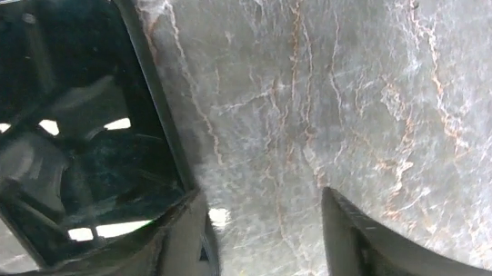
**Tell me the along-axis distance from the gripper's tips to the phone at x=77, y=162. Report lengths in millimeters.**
6 mm

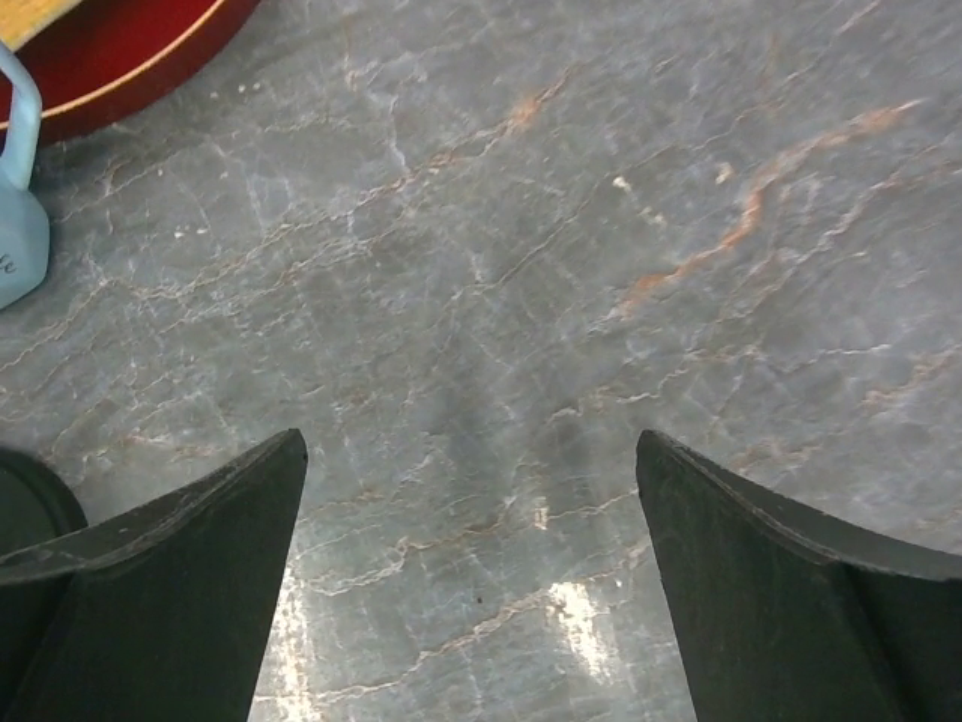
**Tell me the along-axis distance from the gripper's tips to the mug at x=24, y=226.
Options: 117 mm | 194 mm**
117 mm

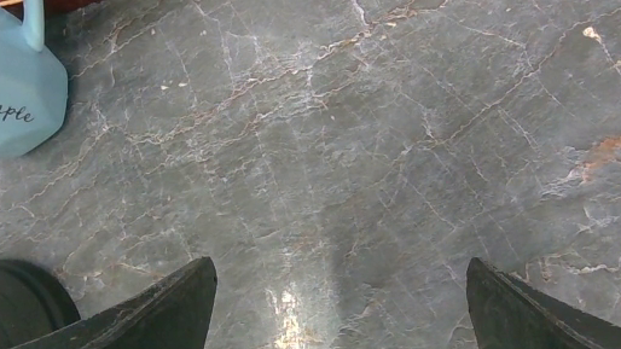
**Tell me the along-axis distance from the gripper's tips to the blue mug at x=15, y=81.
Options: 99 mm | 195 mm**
99 mm

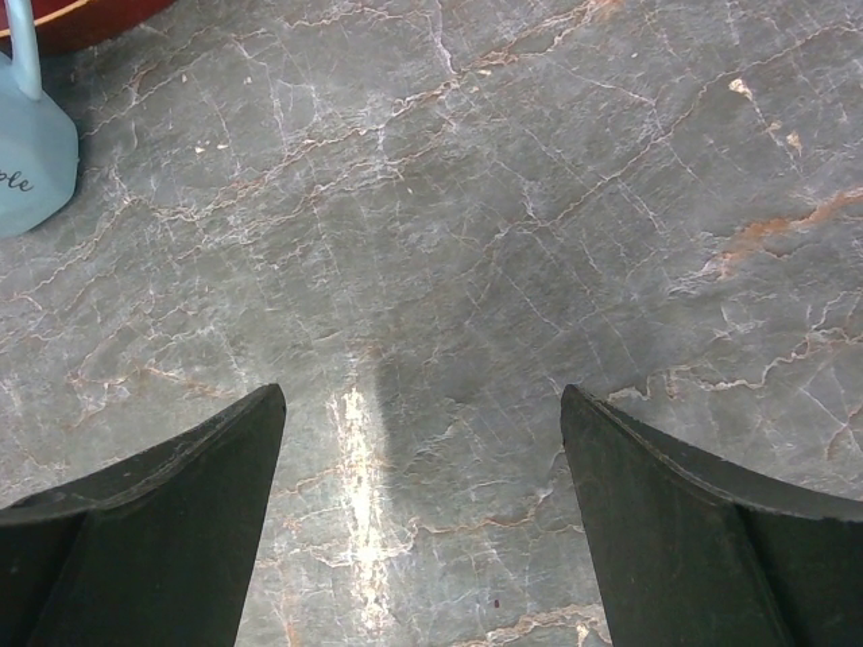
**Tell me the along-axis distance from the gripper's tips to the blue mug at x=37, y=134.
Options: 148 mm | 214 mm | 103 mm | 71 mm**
103 mm

